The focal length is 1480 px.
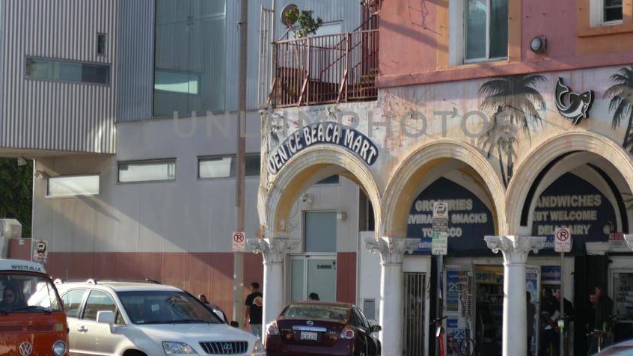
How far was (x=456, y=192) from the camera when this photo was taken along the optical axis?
32.5 m

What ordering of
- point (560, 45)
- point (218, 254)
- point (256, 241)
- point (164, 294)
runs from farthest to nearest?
1. point (218, 254)
2. point (256, 241)
3. point (560, 45)
4. point (164, 294)

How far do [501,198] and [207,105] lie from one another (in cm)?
1331

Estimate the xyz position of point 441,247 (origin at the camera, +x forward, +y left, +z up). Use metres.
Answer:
(27.96, -2.35, -1.32)

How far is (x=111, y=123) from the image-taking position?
4139cm

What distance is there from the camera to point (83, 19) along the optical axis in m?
41.1

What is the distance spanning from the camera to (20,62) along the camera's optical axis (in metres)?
40.3

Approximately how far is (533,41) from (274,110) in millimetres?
6760

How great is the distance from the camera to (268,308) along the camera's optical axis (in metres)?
30.9

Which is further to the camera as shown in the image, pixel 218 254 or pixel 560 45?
pixel 218 254

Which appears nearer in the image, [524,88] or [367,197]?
[524,88]

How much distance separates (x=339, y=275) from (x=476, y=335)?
4.29m

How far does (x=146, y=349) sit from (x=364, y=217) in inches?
605

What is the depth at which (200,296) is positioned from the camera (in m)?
37.5

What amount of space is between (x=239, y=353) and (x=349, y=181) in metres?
15.4

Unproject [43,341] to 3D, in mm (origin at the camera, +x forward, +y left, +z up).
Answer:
(19098, 3490, -2090)

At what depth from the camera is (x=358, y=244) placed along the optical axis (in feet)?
113

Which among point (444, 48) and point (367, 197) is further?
point (367, 197)

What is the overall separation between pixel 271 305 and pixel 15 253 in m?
15.5

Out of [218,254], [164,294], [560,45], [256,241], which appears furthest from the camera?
[218,254]

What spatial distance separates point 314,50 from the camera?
1376 inches

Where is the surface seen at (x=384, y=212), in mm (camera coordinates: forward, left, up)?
(29044, -1343, -667)

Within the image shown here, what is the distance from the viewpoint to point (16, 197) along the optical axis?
66.3 metres
